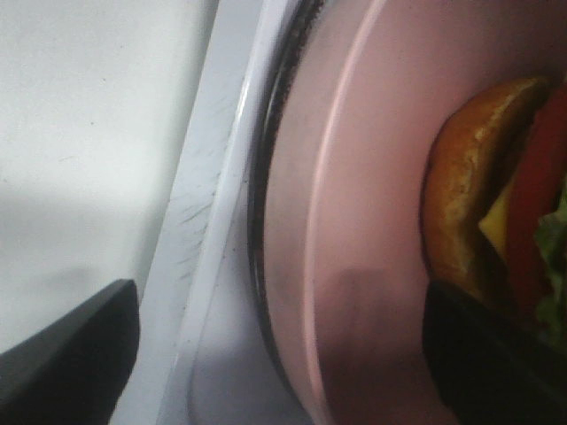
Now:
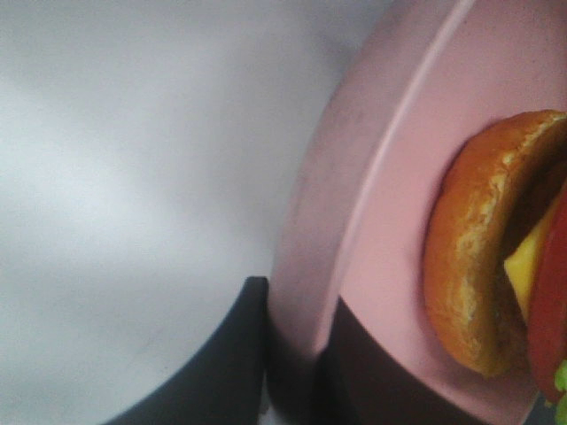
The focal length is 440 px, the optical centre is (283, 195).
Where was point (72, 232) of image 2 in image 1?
out of view
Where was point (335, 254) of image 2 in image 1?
moved
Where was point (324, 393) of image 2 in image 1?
on the gripper
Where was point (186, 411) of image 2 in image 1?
on the gripper
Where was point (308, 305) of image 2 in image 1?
moved
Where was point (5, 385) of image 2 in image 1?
out of view
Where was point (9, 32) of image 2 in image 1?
out of view
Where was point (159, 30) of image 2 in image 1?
out of view
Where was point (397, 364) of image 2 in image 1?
on the gripper
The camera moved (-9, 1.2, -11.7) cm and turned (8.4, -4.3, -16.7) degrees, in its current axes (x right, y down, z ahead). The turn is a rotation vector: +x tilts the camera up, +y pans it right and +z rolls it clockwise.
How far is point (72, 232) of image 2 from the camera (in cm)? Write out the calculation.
Match in image 1: out of view, so can't triangulate
Depth ≈ 19.9 cm
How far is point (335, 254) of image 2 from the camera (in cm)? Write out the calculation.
Match in image 1: it moved, so can't triangulate
Depth ≈ 7.7 cm
